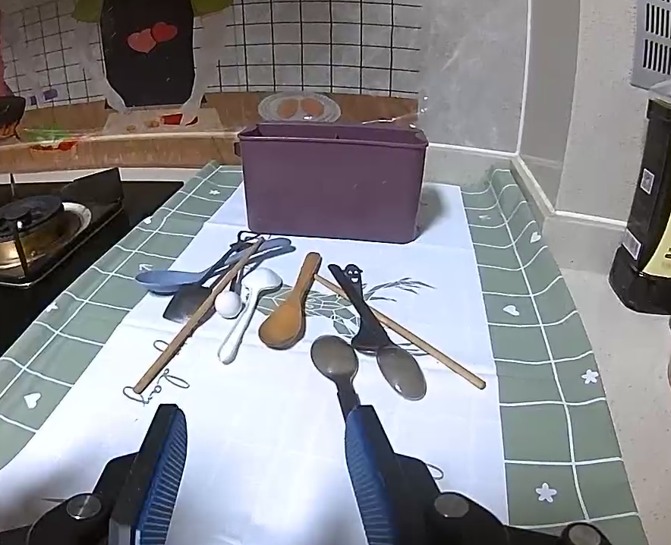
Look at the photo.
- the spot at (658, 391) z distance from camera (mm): 309
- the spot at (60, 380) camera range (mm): 295
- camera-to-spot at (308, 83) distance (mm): 616
